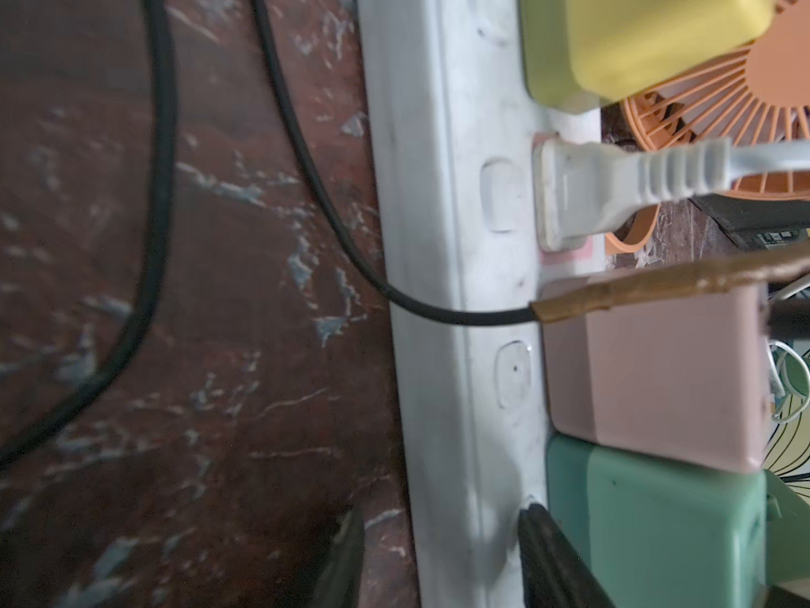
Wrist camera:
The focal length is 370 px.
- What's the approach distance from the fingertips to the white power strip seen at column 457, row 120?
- 2.8 centimeters.
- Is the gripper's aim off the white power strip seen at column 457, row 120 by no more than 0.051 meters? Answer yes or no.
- No.
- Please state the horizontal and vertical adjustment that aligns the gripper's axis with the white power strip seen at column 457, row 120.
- 0.4 centimeters to the right; 8.6 centimeters up.
